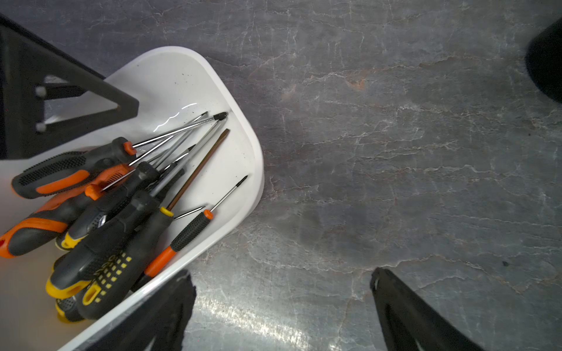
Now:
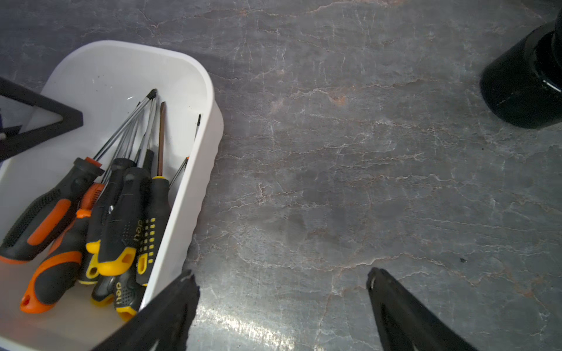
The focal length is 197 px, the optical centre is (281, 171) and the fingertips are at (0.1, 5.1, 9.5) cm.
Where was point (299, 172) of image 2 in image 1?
[314, 164]
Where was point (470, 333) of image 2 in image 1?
[516, 347]
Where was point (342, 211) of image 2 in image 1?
[362, 207]
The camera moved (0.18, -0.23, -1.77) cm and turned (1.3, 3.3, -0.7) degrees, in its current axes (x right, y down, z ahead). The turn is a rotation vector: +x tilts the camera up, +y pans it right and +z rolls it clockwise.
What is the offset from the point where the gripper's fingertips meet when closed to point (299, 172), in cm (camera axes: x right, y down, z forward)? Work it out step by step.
Match in image 1: (314, 164)
Lens distortion: small
Corrected for the turn = (314, 164) rotated by (-1.3, -3.3, 0.7) degrees = (302, 169)
Shift in x = 302 - 299 = 3 px, too small to triangulate
Depth by eye ~ 22.2 cm
Right of the camera = (x - centre x) * depth / focal length = (299 - 281) * 22.2 / 197 = 2.0 cm
Down from the camera = (y - centre y) * depth / focal length = (172 - 171) * 22.2 / 197 = 0.1 cm
From the fingertips = (right, down, depth) - fingertips = (2.0, 0.1, 22.2) - (0.1, 5.1, 9.5) = (1.9, -5.0, 12.7) cm
Would the fingertips close on that exact spot? no
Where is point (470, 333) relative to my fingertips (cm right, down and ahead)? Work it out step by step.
Match in image 1: (516, 347)
Lens distortion: small
Corrected for the turn = (516, 347) rotated by (-1.3, -3.3, 0.7) degrees = (492, 346)
Shift in x = 492 - 470 = 22 px
Pixels from centre = 492 - 281 = 211 px
Depth = (focal length * move right - pixels from centre * move ahead) / shift = (197 * 0.18 - 211 * (-1.77)) / 22 = (35.46 - (-373.47)) / 22 = 408.93 / 22 = 18.6 cm
Right of the camera ~ 17.9 cm
Down from the camera ~ 14.3 cm
From the fingertips = (right, down, depth) - fingertips = (17.9, 14.3, 18.6) - (0.1, 5.1, 9.5) = (17.8, 9.2, 9.1) cm
Would the fingertips close on that exact spot? no
